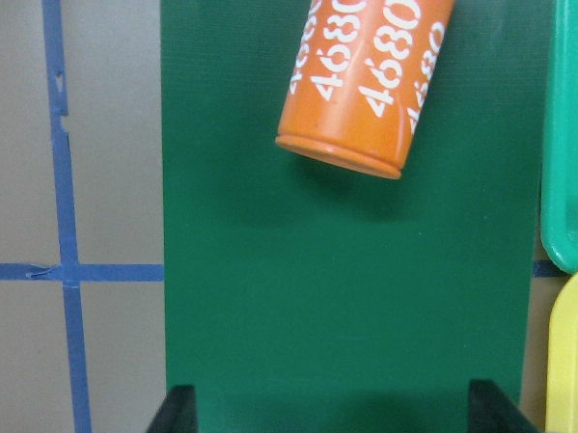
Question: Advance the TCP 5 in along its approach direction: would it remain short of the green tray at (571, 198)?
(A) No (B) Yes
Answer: A

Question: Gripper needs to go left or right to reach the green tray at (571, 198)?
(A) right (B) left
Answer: A

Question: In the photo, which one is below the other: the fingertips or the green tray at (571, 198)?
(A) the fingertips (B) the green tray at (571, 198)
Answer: A

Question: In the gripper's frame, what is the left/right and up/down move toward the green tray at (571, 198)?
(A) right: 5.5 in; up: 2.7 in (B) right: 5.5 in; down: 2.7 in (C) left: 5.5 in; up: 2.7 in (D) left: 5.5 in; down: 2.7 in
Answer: A

